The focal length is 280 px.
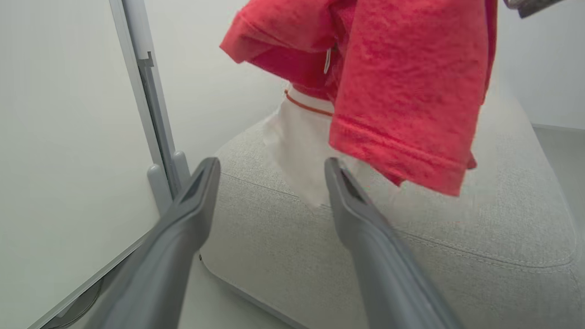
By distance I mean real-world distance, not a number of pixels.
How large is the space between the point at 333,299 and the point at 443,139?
332 millimetres

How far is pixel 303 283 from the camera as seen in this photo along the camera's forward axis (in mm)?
407

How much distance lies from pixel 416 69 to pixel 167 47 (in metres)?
0.659

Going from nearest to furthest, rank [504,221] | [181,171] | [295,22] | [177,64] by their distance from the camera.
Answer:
1. [295,22]
2. [504,221]
3. [177,64]
4. [181,171]

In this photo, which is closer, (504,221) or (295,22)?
(295,22)

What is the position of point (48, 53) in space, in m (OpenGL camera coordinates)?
(-0.412, 0.186, -0.420)

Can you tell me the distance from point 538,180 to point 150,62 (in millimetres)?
735

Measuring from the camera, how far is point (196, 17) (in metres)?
0.674

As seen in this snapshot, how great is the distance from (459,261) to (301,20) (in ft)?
0.964

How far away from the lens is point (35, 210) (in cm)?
45.8

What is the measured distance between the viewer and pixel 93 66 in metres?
0.490

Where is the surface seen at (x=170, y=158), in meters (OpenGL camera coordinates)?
(-0.324, 0.016, -0.717)

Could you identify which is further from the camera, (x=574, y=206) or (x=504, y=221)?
(x=574, y=206)

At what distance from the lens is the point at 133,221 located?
2.145 feet

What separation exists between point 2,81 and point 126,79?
207 millimetres

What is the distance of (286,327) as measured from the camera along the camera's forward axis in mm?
571

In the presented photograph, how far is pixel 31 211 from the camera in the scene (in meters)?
0.453

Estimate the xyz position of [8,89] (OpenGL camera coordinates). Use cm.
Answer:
(-44.3, 11.6, -38.5)

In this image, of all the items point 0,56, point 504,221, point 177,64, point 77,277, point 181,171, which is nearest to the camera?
point 504,221

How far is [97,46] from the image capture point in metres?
0.486

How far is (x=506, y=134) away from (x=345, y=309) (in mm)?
404

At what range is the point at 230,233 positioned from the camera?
0.453 meters

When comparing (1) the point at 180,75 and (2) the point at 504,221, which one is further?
(1) the point at 180,75
